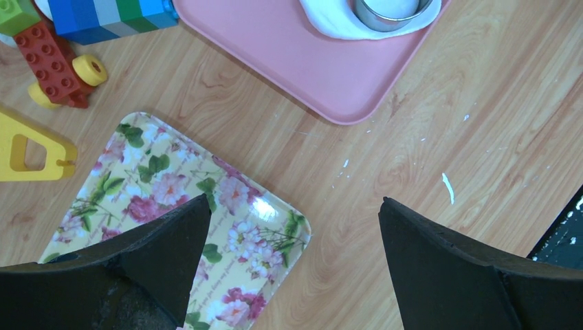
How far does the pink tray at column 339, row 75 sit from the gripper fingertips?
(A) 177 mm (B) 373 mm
(A) 177 mm
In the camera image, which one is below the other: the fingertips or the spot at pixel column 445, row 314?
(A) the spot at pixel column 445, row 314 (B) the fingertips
(A) the spot at pixel column 445, row 314
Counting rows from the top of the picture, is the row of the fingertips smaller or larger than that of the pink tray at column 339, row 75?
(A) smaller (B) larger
(B) larger
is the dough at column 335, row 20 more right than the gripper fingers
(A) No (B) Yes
(B) Yes
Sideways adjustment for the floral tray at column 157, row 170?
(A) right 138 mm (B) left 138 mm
(B) left 138 mm
